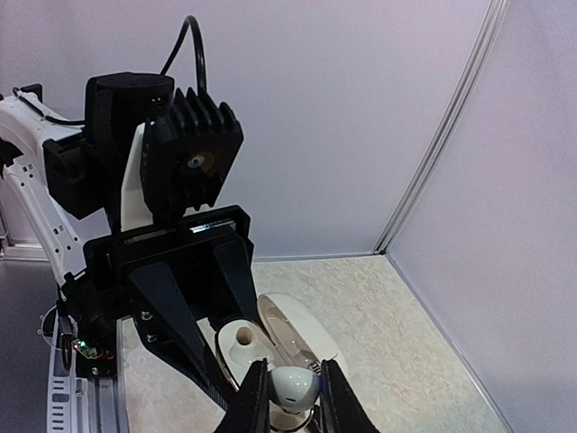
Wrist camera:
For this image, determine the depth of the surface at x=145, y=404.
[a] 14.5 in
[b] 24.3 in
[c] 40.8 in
[a]
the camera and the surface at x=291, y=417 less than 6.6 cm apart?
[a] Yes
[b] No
[b]
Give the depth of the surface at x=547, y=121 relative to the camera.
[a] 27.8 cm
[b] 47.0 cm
[b]
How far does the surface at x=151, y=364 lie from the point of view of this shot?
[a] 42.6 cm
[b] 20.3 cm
[a]
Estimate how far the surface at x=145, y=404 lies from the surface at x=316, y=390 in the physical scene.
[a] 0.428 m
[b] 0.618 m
[a]
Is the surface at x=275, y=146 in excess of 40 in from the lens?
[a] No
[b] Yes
[a]
